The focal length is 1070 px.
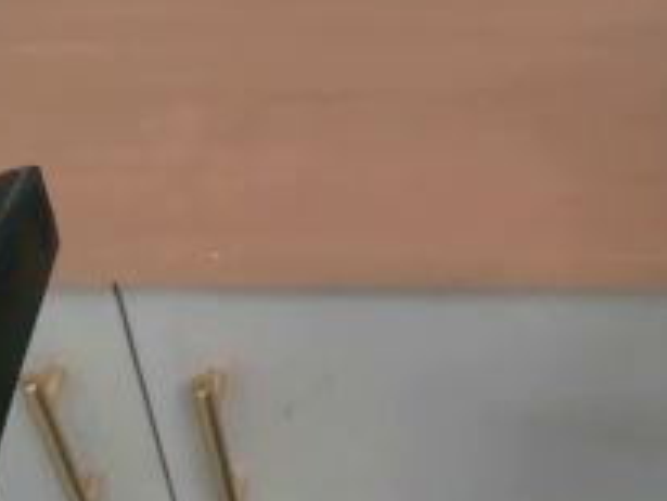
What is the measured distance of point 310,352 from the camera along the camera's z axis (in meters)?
0.501

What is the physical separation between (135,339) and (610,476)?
27.2 cm

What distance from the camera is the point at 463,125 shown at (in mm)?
507

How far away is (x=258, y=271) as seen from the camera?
0.446 meters

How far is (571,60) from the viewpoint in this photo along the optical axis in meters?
0.547

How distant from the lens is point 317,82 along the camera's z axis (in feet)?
1.753

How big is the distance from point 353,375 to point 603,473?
164 millimetres

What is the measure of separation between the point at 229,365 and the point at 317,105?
0.134m

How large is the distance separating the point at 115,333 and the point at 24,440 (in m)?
0.111

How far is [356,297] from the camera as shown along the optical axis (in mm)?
468

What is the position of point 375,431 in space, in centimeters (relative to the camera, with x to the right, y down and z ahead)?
(2.3, 9.4, 55.2)

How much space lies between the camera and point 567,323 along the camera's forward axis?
0.475 m

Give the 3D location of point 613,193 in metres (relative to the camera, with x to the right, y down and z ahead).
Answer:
(0.126, -0.026, 0.469)

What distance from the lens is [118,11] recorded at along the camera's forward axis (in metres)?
0.591

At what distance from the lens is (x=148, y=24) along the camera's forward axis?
0.579 meters

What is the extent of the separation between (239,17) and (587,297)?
0.252 m

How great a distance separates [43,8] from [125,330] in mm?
213

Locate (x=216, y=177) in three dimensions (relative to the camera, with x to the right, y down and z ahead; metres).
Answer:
(-0.053, -0.033, 0.481)
